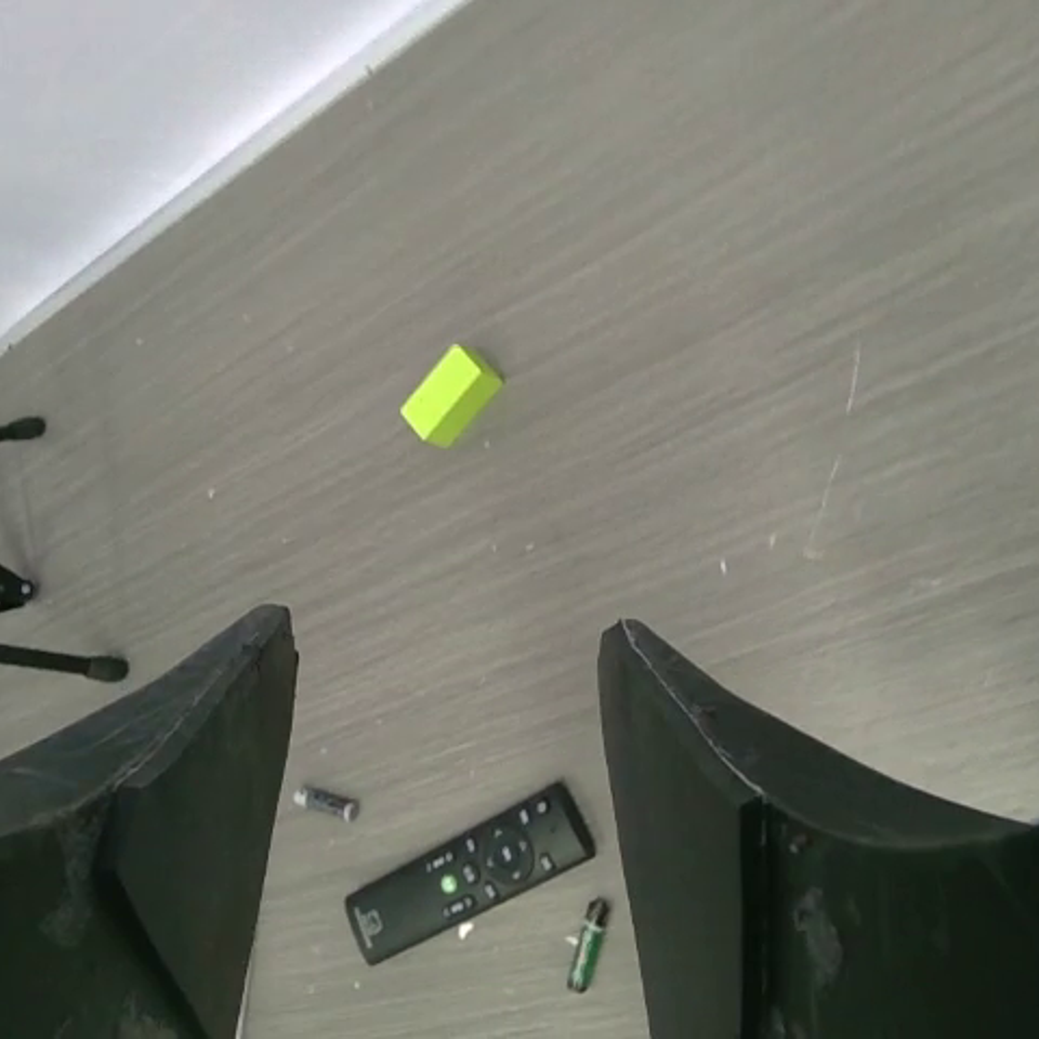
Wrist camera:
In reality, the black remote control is 3.7 centimeters wide.
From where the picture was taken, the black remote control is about 46.7 centimeters away.
